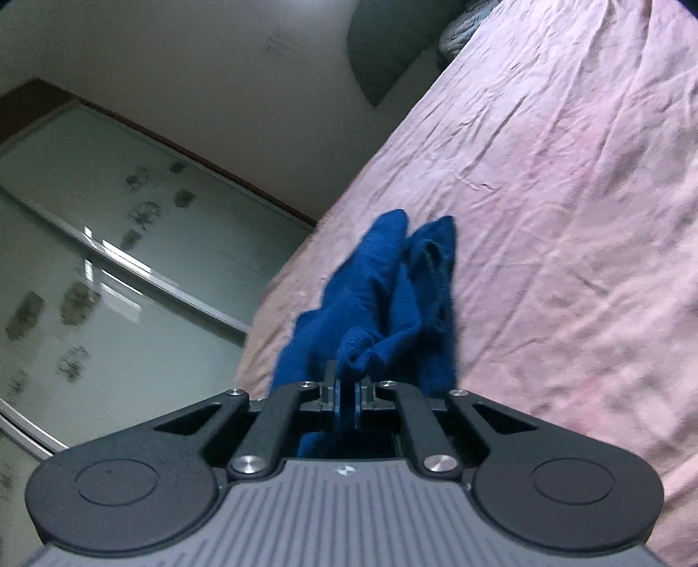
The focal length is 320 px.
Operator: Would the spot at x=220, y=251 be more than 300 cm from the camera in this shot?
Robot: No
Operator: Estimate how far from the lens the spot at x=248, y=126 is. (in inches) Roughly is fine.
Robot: 56 in
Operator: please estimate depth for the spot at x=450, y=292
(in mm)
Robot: 216 mm
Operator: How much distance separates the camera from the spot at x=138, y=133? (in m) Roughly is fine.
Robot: 1.42 m
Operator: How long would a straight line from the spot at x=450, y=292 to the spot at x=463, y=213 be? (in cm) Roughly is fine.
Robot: 7 cm
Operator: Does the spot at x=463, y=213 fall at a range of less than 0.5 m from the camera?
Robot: Yes
